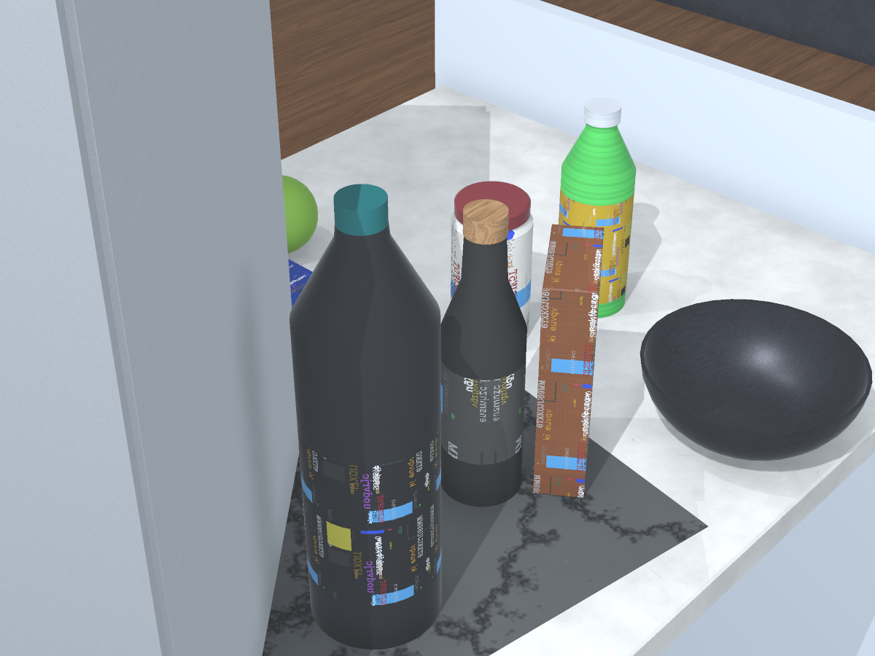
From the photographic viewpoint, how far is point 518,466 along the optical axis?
3.416 feet

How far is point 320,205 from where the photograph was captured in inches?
55.38

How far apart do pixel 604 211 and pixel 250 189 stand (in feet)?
1.373

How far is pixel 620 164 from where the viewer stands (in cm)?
117.0

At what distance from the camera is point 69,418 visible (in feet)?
1.875

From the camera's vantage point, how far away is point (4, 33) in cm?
47.8

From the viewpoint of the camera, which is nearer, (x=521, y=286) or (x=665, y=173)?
(x=521, y=286)

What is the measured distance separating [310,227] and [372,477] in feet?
1.648

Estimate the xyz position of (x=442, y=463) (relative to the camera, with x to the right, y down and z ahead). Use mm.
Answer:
(3, 100, 1048)

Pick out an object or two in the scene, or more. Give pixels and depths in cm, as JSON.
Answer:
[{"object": "box", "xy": [566, 358], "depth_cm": 98.2}, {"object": "bottle", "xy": [369, 431], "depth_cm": 82.7}]

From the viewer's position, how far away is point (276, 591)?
0.973 m

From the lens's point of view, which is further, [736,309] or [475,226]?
[736,309]

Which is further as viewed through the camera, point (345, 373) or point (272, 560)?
point (272, 560)

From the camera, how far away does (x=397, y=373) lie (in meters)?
0.809

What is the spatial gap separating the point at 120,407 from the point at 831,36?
12.119 feet

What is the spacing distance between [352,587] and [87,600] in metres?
0.292

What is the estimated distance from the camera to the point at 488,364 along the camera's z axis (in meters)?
0.970

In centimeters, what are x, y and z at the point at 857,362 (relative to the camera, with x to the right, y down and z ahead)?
(32.2, 2.7, 110.0)
